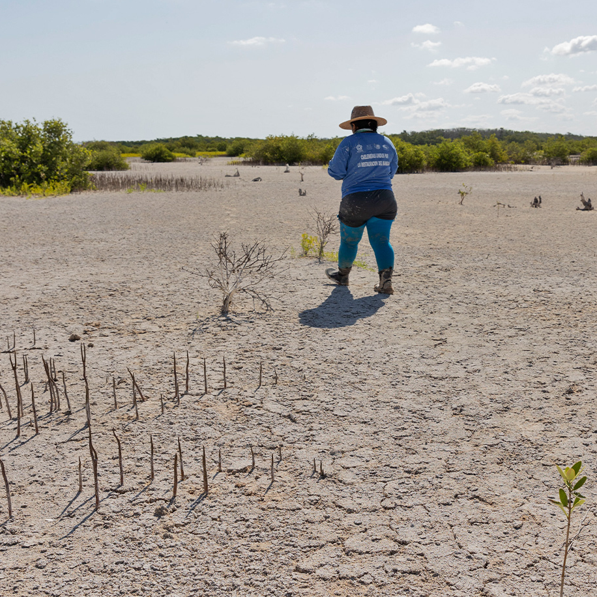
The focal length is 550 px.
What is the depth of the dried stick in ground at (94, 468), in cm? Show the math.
Endpoints: (89, 426), (97, 510)
True span ≈ 37.9 cm
Apparent span = √((97 − 89)² + (510 − 426)²) = 84 px
Distance = focal length × true span ÷ apparent span = 550 × 37.9 ÷ 84 = 248.2 cm
